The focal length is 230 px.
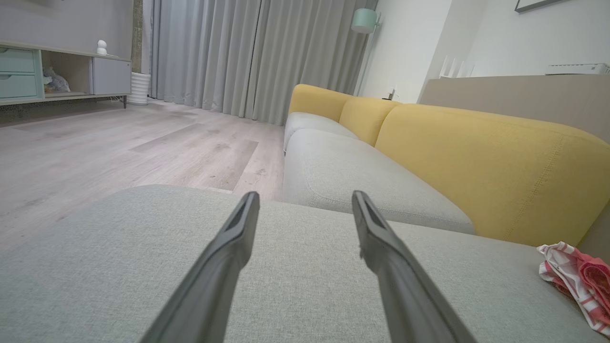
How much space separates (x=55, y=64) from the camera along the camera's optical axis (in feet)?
5.890

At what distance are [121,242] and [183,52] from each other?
3.760 m

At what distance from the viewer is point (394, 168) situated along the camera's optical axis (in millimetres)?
996

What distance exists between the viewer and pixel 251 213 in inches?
3.61

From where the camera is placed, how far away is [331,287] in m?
0.261

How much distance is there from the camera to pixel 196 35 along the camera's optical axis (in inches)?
123.02

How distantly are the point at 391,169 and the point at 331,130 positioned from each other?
876 mm

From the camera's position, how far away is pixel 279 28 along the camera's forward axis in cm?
319.4

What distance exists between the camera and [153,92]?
130.11 inches

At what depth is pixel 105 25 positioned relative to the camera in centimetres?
224.6

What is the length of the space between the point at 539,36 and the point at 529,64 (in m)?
0.149

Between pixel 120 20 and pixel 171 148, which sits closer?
pixel 171 148

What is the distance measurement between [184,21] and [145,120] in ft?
5.991

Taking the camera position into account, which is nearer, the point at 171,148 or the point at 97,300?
the point at 97,300

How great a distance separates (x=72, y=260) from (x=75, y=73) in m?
2.513

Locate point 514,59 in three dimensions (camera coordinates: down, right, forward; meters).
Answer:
(-0.722, 1.242, 1.307)

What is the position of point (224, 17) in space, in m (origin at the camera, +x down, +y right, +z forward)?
(-2.219, -1.082, 3.081)

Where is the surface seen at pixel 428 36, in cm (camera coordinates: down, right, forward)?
(-114.8, 98.1, 180.2)

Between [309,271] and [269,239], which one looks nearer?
[309,271]

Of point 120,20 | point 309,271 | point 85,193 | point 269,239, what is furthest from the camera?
point 120,20

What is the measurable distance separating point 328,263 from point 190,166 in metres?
1.359

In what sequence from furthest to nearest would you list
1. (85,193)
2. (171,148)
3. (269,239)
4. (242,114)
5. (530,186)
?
(242,114), (171,148), (85,193), (530,186), (269,239)

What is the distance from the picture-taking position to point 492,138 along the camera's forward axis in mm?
765
